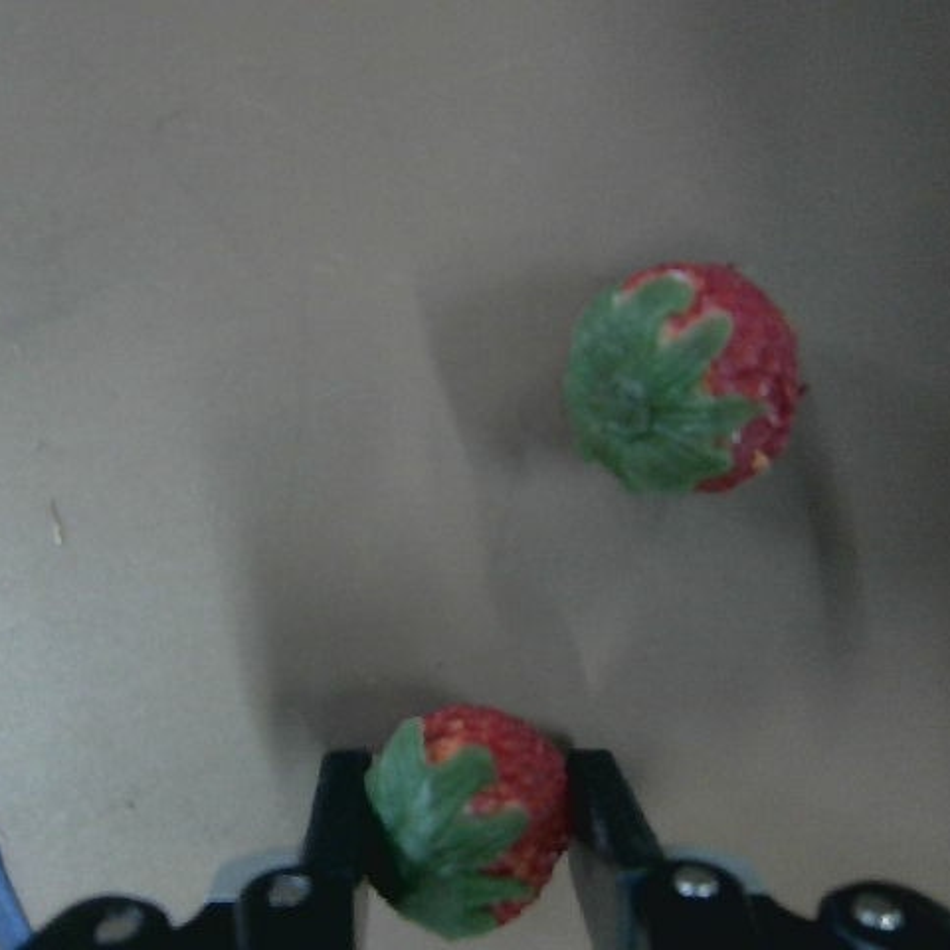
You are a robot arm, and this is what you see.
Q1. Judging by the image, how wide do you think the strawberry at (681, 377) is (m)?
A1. 0.029 m.

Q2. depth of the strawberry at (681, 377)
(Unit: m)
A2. 0.114 m.

